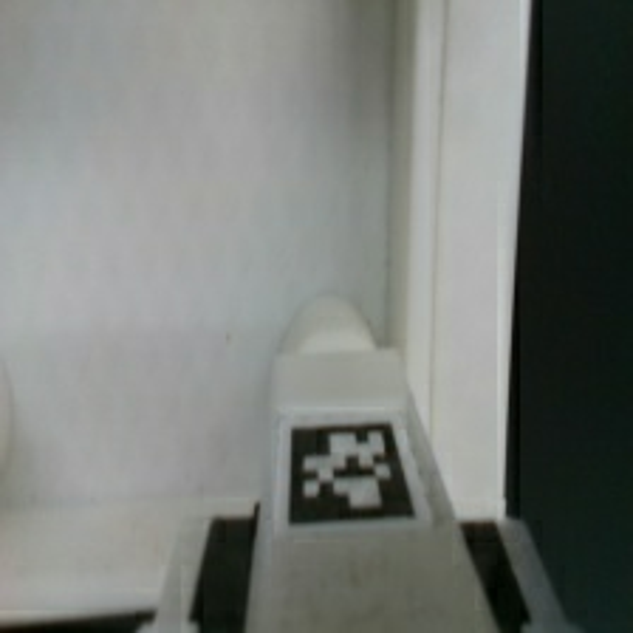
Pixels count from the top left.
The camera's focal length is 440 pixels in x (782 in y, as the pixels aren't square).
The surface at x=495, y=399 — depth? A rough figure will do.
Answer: Around 12 centimeters.
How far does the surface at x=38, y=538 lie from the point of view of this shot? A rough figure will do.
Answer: 13 centimeters from the camera.
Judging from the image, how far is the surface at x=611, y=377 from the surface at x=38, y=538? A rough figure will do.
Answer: Roughly 19 centimeters.
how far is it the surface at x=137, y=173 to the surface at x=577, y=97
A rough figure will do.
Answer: 14 centimeters or so.
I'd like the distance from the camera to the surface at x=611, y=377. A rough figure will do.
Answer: It's roughly 15 centimeters from the lens.
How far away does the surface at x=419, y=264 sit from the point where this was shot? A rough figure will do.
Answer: I'd say 11 centimeters.
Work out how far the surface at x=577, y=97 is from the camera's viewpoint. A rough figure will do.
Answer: Somewhere near 14 centimeters.
